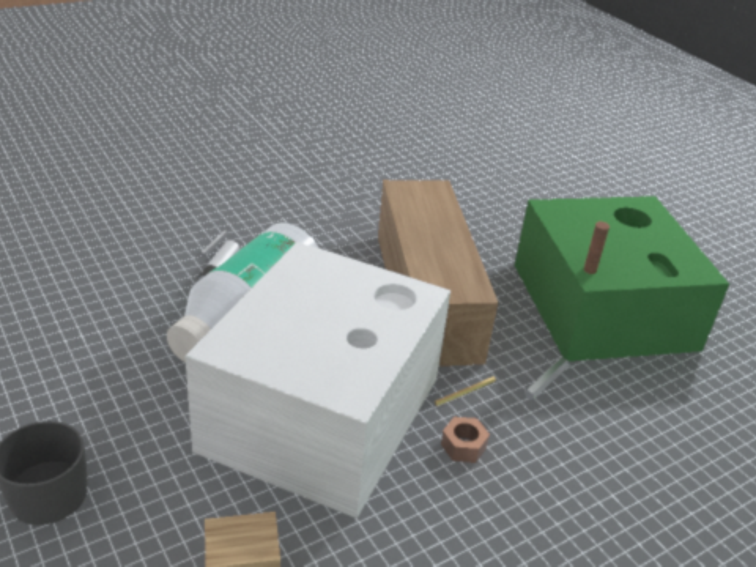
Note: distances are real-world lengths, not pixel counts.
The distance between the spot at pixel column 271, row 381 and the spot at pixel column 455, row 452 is 13.4 cm.
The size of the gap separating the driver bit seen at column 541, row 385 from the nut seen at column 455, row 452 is 5.3 cm.
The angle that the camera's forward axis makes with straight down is 53 degrees.
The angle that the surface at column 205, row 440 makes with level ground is 90 degrees.
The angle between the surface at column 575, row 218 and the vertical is 90 degrees.
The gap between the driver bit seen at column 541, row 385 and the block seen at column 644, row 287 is 0.6 cm.
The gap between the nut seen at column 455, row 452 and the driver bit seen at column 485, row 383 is 2.3 cm.
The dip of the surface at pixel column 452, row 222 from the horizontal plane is 0 degrees.
